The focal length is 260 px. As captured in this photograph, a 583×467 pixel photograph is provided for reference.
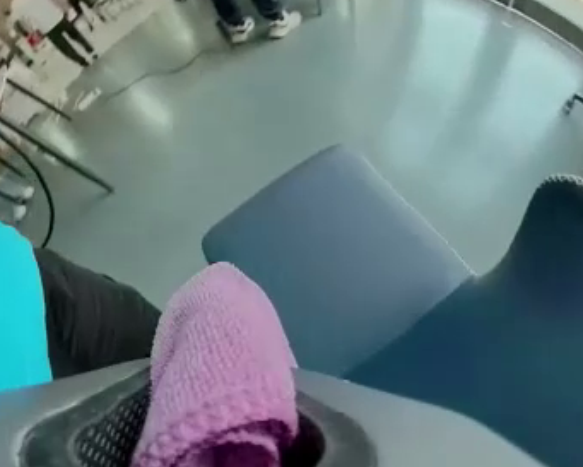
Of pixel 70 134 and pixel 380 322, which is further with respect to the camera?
pixel 70 134

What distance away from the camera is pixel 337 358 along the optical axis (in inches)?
16.11

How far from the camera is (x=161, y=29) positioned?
1841mm

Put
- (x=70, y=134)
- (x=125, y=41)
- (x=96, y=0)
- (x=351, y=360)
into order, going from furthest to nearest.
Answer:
1. (x=96, y=0)
2. (x=125, y=41)
3. (x=70, y=134)
4. (x=351, y=360)

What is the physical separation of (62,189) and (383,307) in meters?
1.852

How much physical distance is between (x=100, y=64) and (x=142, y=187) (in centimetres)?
203.2

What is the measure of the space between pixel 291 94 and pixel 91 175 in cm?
111.3

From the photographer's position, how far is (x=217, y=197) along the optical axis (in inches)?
41.80

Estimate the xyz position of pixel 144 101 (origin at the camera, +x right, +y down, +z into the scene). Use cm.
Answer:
(-92.5, -90.3, 140.3)

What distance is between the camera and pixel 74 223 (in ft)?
3.623

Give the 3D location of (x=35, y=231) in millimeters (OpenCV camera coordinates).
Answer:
(-1636, -8, 1127)

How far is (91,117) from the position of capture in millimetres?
1470

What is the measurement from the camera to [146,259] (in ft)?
3.212

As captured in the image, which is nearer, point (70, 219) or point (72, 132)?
point (70, 219)

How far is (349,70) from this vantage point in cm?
124.9

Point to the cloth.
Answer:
(209,438)

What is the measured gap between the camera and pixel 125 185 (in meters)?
1.155

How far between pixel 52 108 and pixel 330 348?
2524mm
